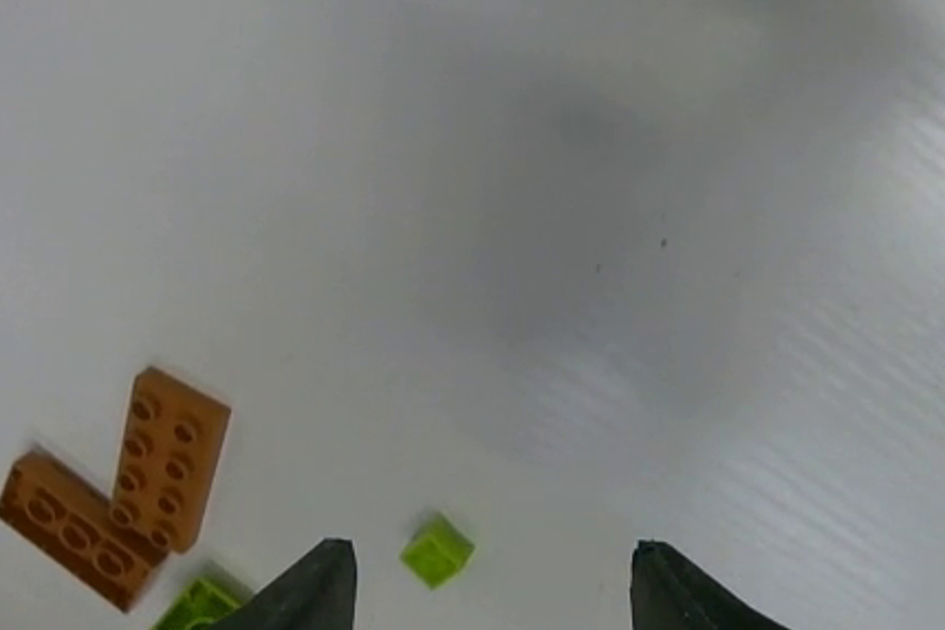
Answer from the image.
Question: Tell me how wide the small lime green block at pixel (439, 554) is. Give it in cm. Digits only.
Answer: 2.0

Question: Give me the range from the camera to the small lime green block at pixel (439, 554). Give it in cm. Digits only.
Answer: 27.7

